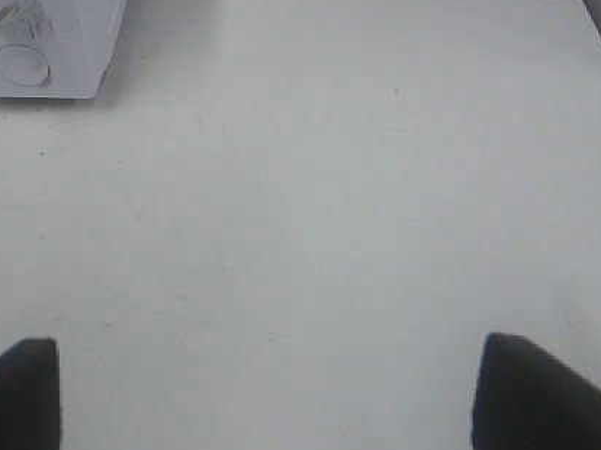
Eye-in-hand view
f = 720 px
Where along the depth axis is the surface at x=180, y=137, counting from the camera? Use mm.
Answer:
515 mm
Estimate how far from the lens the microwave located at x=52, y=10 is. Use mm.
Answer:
459 mm
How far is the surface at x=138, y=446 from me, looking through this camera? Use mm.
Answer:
365 mm
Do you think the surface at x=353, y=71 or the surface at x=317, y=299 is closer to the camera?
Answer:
the surface at x=317, y=299
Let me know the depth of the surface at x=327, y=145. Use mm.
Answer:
513 mm
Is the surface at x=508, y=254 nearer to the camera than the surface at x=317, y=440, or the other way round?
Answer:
the surface at x=317, y=440
